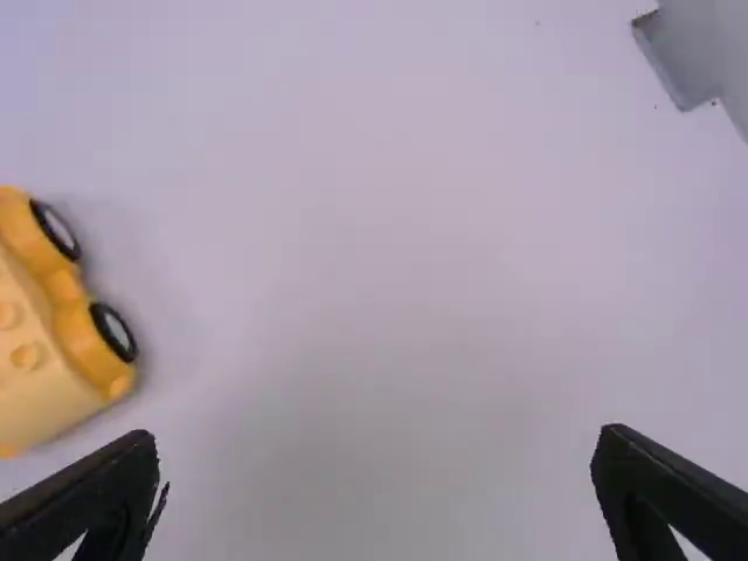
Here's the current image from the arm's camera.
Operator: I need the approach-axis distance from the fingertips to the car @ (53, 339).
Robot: 6.2 centimetres.
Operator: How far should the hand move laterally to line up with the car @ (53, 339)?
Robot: 11.2 centimetres left.
